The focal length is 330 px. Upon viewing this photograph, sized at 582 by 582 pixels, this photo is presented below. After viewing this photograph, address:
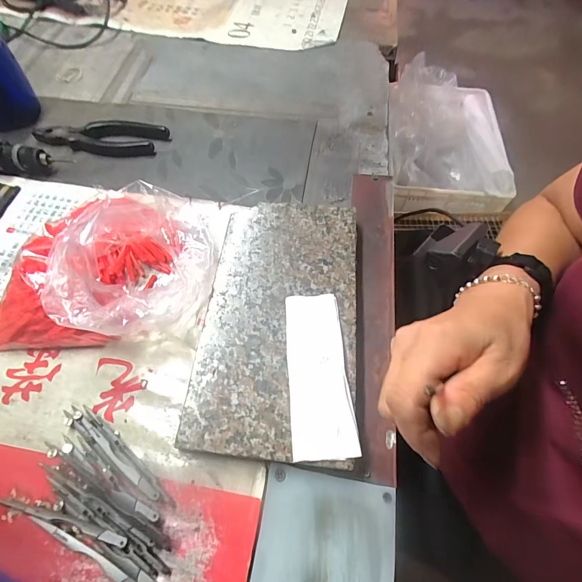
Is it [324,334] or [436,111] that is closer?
[324,334]

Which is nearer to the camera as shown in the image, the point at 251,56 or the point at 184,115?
the point at 184,115

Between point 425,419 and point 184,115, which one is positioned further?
point 184,115

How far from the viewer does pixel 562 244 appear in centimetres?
29.2

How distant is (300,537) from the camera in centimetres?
23.4

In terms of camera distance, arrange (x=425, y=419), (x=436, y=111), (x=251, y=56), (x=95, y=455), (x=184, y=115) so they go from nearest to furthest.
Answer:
1. (x=425, y=419)
2. (x=95, y=455)
3. (x=184, y=115)
4. (x=251, y=56)
5. (x=436, y=111)

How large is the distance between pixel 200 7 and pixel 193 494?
2.530ft

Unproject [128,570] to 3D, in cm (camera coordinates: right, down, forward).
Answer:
(-11.2, 19.3, 22.9)

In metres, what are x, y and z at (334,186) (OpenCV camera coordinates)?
(0.051, -0.124, 0.396)

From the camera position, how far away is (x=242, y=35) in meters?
0.561

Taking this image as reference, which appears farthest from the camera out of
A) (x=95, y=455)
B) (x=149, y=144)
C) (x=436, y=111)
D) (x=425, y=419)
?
(x=436, y=111)

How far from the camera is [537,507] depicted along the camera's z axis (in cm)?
25.2

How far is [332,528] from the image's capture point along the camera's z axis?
0.236 m

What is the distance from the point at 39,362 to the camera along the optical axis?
0.303 m

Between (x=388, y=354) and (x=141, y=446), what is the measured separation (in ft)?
0.722

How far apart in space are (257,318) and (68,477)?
7.20 inches

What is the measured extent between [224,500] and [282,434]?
0.216ft

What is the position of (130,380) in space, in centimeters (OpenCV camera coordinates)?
(-14.1, 7.8, 29.3)

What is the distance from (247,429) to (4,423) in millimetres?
209

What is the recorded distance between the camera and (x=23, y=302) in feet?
0.958

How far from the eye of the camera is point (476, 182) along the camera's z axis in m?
1.006

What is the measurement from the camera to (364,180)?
400 mm

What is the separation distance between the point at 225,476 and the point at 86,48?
668 mm
